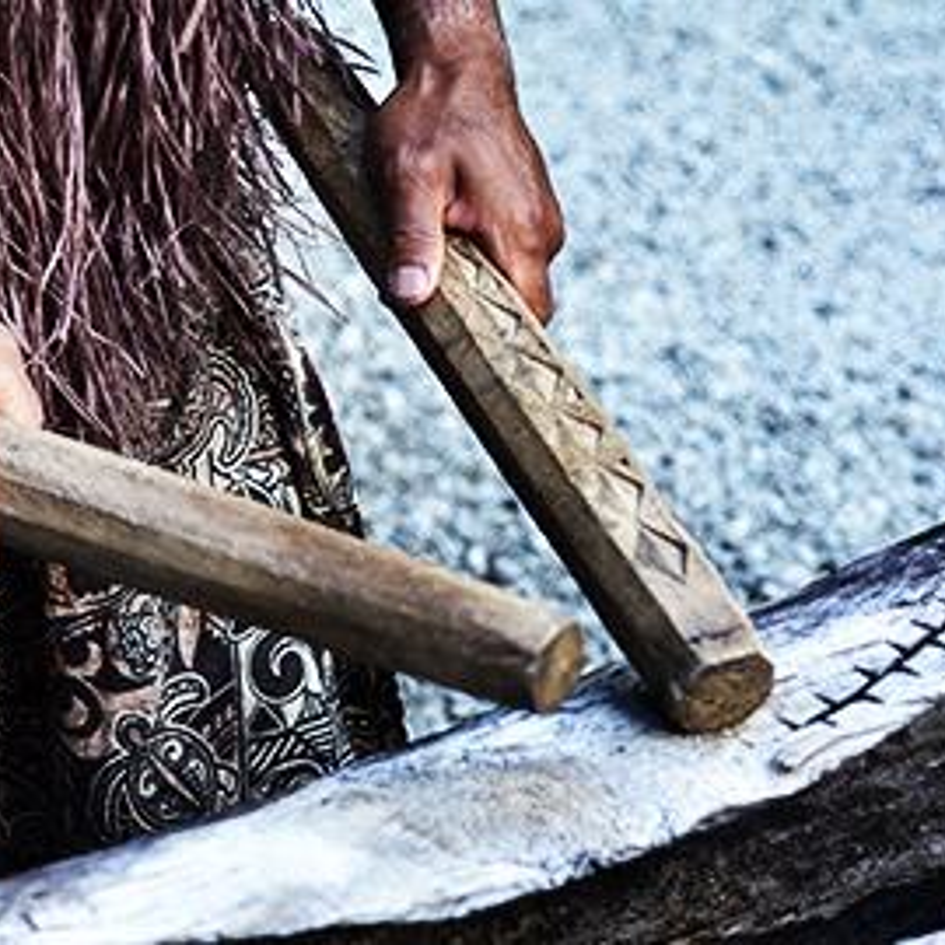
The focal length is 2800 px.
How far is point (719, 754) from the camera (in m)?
1.015
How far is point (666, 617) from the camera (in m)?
1.010
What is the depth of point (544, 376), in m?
1.085
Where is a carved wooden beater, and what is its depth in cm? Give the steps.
Pixel: (547, 439)
Opposite edges: (302, 75), (743, 712)
Span in pixels = √((743 − 302)² + (712 − 75)²) = 775 px
True span ≈ 29.2 cm
Depth = focal length × true span ÷ span in pixels = 2800 × 29.2 ÷ 775 = 105.5 cm
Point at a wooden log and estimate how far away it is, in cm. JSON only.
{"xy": [176, 537], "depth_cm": 95.5}
